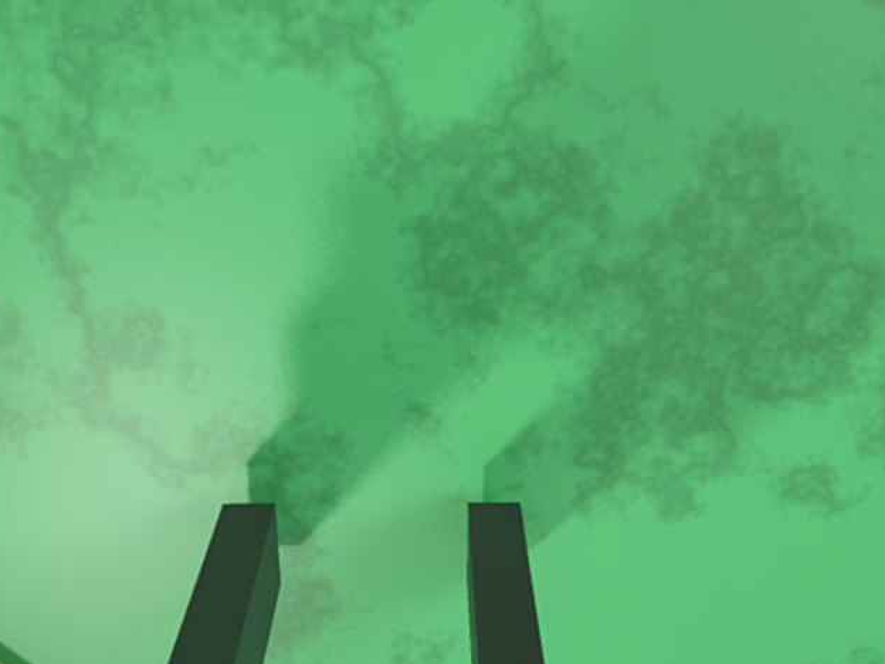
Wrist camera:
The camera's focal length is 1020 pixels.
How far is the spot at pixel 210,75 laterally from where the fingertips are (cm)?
left: 2.3 centimetres
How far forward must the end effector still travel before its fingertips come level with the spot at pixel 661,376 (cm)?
0.6 centimetres
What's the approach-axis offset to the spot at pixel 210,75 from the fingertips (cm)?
0.9 centimetres
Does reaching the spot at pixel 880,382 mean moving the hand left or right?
right
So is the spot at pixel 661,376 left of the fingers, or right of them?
right
